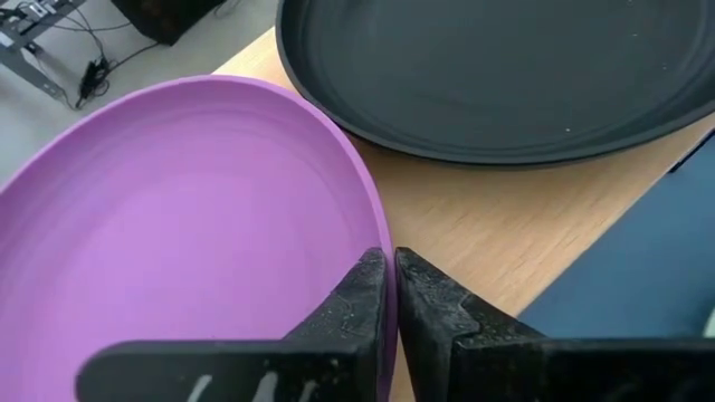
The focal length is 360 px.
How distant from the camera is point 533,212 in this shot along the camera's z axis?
0.126 meters

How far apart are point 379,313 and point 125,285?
13.6cm

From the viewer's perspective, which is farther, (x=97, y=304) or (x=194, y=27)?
(x=194, y=27)

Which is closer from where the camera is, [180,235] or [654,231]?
[180,235]

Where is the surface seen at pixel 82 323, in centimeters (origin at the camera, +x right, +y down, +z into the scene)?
(-11.7, 5.0, 15.0)

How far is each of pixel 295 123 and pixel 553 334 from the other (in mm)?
212

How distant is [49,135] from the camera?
1.896 meters

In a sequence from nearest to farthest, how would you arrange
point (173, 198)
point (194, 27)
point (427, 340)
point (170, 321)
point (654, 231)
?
point (427, 340) < point (170, 321) < point (173, 198) < point (654, 231) < point (194, 27)

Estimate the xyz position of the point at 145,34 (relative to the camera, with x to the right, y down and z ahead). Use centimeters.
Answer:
(-122.2, -97.5, 203.9)

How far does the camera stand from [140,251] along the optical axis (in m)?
0.158

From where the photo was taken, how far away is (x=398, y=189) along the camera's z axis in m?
0.143

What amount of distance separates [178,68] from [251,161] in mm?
2071

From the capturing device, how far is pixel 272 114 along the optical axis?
5.97 inches

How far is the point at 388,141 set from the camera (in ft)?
0.431

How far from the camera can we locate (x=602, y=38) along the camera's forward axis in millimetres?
142

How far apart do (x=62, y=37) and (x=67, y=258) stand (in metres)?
2.963

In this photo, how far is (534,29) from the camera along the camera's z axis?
155 millimetres

